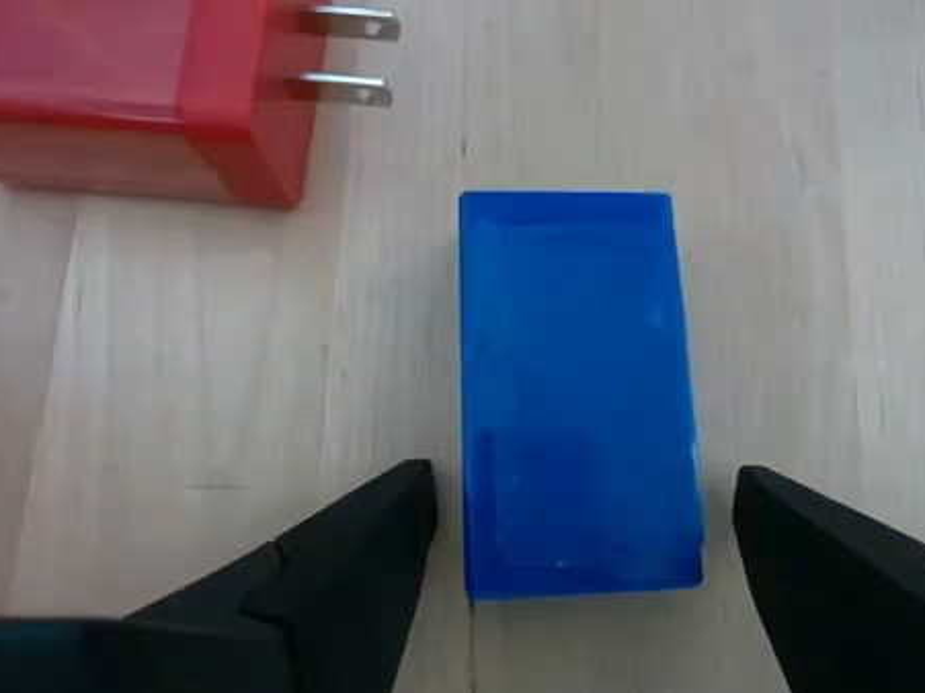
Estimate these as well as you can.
What's the depth to the red plug block @ (83, 93)?
A: 3.7 inches B: 6.1 inches C: 10.2 inches
-> A
How long does the blue block @ (579, 390) measure from end to end?
A: 1.4 inches B: 2.3 inches C: 3.9 inches
-> B
From this vantage point, how far off is the blue block @ (579, 390)?
A: 3.8 inches B: 1.8 inches
-> A
Please determine how far apart the red plug block @ (83, 93) and the blue block @ (579, 390) are.
A: 3.3 inches B: 5.2 inches
-> A
Determine whether the blue block @ (579, 390) is narrower than 0.9 inches.
A: No B: Yes
-> A
